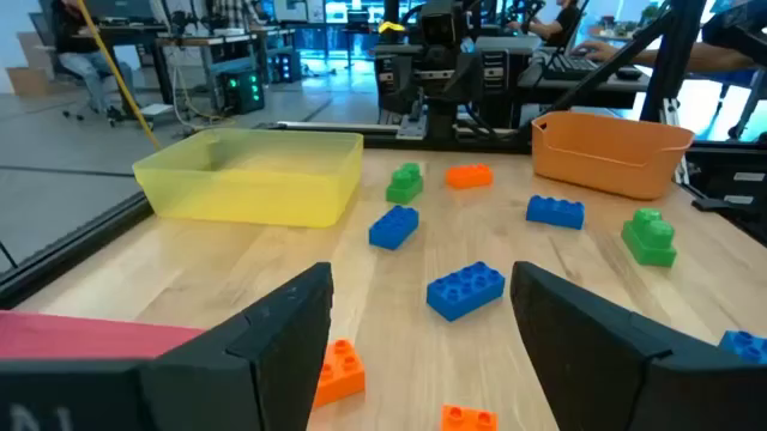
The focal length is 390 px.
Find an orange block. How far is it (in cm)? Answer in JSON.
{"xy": [342, 375], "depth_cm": 25.0}
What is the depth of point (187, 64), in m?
4.281
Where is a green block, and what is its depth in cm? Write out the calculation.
Pixel: (648, 232)
Endpoints: (633, 219), (672, 264)
Size in pixels = √((672 − 633)² + (264 − 219)²) = 60 px
Physical size ≈ 5.9 cm
Depth = focal length × physical size ÷ size in pixels = 390 × 5.9 ÷ 60 = 38.4 cm
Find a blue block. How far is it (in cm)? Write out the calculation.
Pixel: (459, 292)
Endpoints: (432, 306), (499, 273)
Size in pixels = √((499 − 432)² + (306 − 273)²) = 75 px
Physical size ≈ 6.8 cm
Depth = focal length × physical size ÷ size in pixels = 390 × 6.8 ÷ 75 = 35.4 cm
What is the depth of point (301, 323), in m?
0.079
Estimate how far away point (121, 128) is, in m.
4.192
